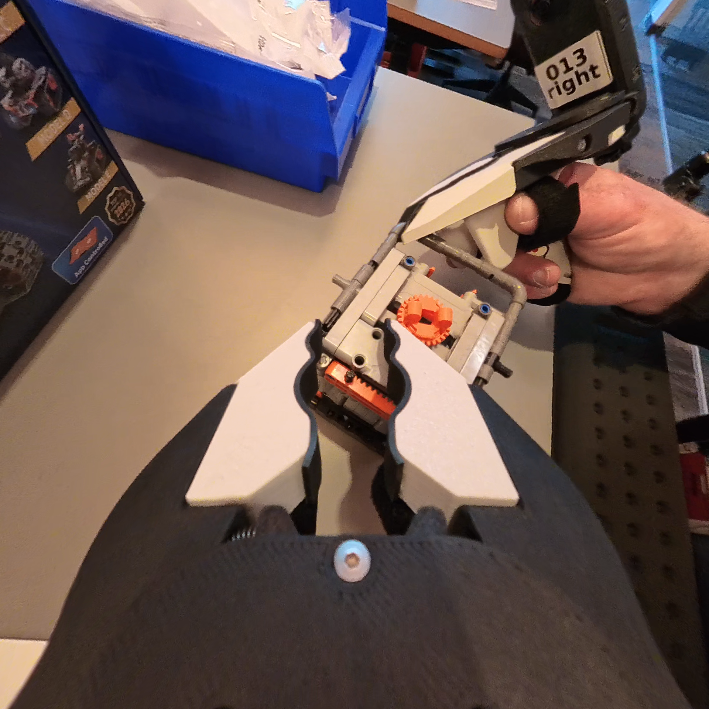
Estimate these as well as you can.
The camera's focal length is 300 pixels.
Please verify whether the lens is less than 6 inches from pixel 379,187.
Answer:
No.
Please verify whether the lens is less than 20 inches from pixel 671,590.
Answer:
Yes.
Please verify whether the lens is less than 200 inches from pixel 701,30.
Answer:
Yes.
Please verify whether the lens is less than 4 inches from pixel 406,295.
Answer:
No.
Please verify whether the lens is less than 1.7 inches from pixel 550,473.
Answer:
No.
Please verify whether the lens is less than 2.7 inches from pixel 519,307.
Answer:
No.
